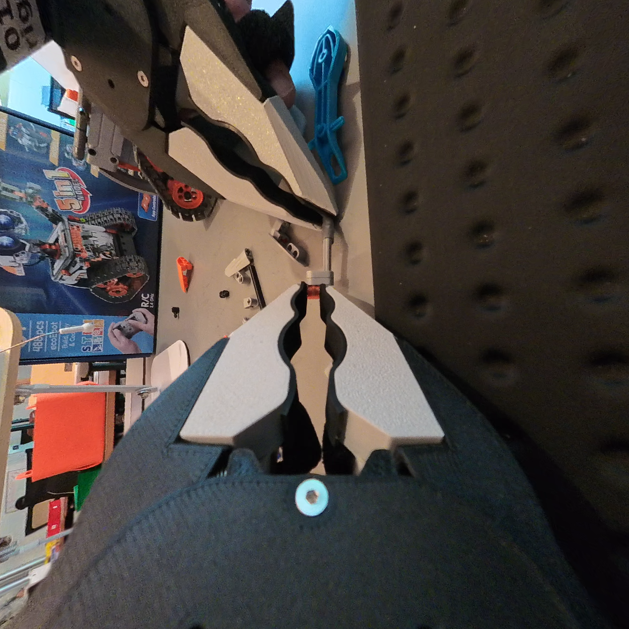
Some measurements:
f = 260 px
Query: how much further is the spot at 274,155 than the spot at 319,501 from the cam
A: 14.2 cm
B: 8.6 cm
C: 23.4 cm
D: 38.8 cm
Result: B
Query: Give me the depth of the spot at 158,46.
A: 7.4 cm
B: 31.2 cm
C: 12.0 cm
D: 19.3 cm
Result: C
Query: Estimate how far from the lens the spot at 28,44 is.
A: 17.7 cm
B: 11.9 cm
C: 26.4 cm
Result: B
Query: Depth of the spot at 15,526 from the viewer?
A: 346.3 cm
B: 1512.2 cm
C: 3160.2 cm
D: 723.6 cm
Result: A
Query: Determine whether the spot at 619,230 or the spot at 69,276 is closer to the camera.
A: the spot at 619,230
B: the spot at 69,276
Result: A
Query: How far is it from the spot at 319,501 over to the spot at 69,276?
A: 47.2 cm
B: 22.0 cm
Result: A
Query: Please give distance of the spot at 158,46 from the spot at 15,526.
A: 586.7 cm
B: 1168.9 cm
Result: A
